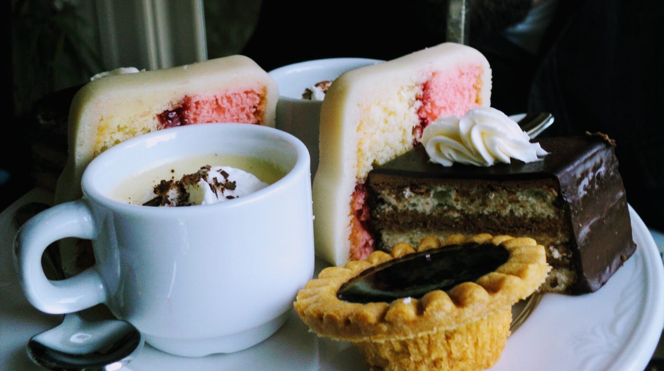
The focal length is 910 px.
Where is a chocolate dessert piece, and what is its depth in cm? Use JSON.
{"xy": [516, 207], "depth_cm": 27.3}
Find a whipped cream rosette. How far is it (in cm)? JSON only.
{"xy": [479, 139], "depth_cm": 27.3}
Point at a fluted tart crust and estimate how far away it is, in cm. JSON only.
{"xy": [430, 304], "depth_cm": 21.8}
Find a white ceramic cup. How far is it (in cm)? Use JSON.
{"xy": [184, 246], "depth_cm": 22.4}
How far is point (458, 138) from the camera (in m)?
0.280
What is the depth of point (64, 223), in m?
0.228
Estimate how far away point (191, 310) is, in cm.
23.0
